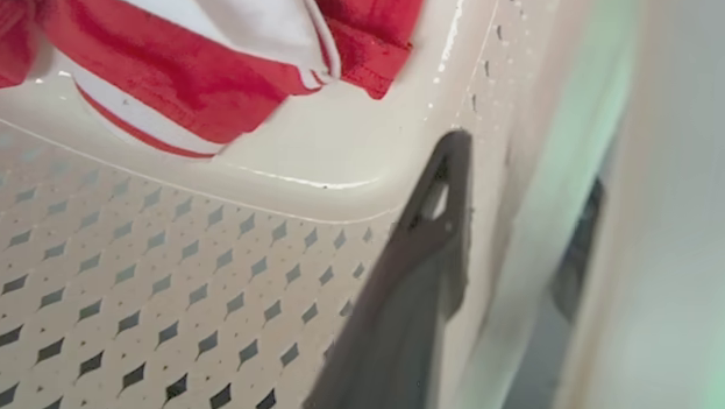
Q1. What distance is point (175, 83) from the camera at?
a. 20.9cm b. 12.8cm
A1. a

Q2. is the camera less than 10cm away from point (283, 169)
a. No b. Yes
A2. a

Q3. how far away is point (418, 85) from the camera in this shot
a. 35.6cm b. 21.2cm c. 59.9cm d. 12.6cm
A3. b

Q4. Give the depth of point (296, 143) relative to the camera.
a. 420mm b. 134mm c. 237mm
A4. c

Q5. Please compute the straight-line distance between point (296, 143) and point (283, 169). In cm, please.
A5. 1.4cm

